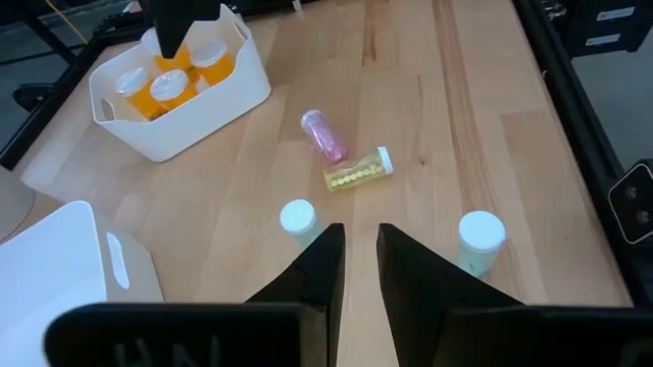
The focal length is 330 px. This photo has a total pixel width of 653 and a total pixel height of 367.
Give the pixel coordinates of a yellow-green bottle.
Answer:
[357,173]

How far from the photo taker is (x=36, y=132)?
0.525 metres

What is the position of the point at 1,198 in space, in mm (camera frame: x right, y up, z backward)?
(-398, -14, -397)

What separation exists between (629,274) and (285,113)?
35.0cm

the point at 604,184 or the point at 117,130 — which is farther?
the point at 117,130

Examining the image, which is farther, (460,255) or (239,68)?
(239,68)

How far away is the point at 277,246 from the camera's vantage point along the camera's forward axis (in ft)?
0.998

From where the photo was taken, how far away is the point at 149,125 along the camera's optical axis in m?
0.367

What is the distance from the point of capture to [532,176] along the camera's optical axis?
28.0cm

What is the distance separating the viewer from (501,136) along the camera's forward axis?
12.24 inches

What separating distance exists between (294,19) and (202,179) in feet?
1.040

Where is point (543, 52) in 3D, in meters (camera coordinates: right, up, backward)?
(0.232, 0.146, -0.354)

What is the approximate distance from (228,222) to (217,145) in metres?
0.118

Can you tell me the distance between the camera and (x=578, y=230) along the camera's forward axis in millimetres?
247

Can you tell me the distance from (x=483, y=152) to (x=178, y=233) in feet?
1.027

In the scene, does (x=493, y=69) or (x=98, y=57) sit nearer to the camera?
(x=493, y=69)

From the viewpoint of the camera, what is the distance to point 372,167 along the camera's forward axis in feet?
1.005

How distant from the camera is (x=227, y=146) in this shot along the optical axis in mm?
399

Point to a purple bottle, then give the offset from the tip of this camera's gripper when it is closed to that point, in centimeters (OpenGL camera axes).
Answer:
[321,135], offset (-1.8, 7.3, -23.4)
